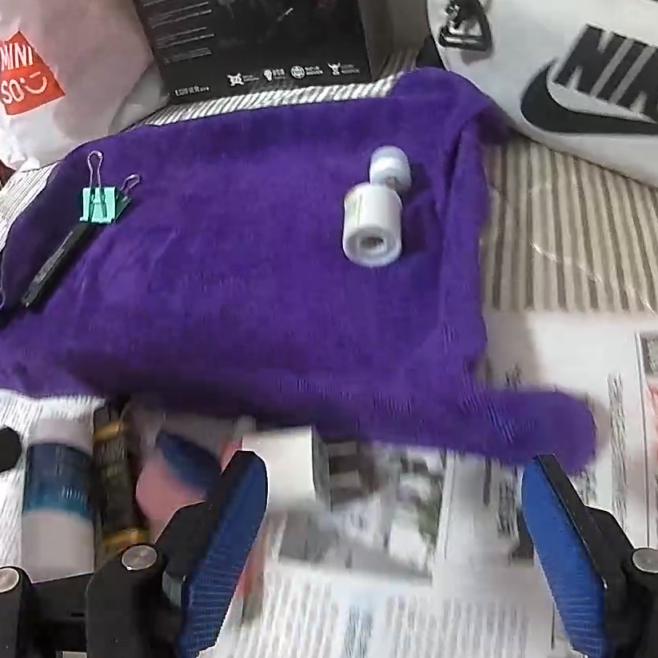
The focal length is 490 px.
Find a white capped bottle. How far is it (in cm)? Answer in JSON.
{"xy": [374, 223], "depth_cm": 22.8}
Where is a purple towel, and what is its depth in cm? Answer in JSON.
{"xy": [242, 288], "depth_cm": 25.2}
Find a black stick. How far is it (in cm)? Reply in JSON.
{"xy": [53, 264], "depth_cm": 28.1}
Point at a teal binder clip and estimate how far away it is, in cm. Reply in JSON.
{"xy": [104, 205], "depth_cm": 30.7}
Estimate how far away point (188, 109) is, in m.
0.41
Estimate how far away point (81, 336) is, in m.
0.25
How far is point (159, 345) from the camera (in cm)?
23.8
